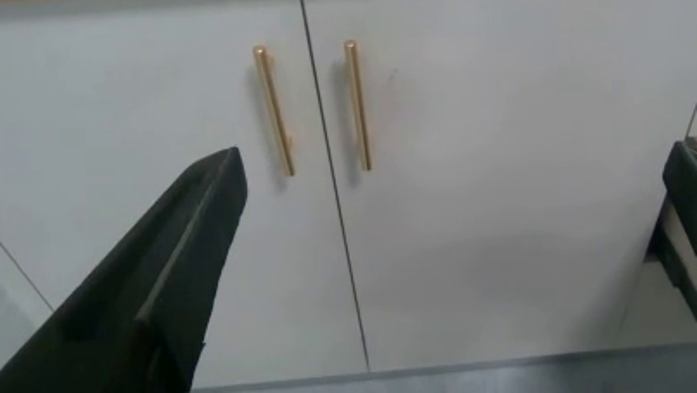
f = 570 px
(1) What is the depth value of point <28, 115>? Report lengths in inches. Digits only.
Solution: 22.3
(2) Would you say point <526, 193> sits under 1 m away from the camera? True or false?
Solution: true
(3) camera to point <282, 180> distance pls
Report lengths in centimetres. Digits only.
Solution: 62.6
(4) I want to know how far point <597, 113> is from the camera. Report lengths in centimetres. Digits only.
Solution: 57.1
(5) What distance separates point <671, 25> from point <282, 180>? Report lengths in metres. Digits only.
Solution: 0.421
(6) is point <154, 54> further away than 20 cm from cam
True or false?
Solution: true
